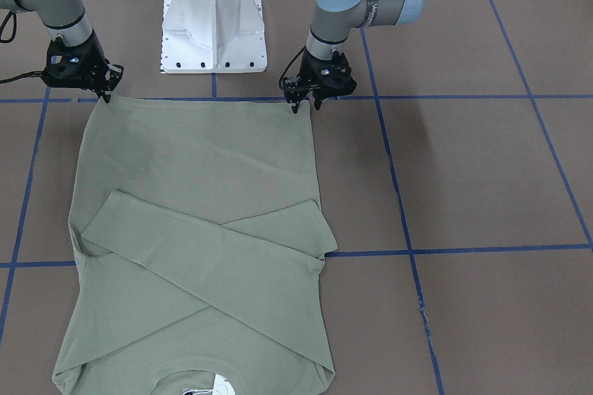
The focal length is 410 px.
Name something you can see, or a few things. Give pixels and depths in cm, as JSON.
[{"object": "olive green long-sleeve shirt", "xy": [201, 246], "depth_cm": 84.0}, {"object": "white paper hang tag", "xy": [223, 391], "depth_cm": 72.8}]
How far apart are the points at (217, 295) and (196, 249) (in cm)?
10.4
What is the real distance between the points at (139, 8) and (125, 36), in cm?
11.2
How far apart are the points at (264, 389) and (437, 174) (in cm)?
60.1
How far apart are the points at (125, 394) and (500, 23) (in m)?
1.32
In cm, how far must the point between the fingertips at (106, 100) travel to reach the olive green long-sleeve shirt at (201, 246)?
39.0
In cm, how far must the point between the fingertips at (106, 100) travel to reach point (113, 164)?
14.2
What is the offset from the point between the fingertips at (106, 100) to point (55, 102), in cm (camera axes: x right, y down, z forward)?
-13.8, -0.9, 5.4
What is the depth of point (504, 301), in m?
0.82
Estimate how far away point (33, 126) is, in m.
0.95
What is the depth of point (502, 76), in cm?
107.4
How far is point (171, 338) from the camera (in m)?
0.77
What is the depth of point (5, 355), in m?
0.75
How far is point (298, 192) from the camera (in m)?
0.91
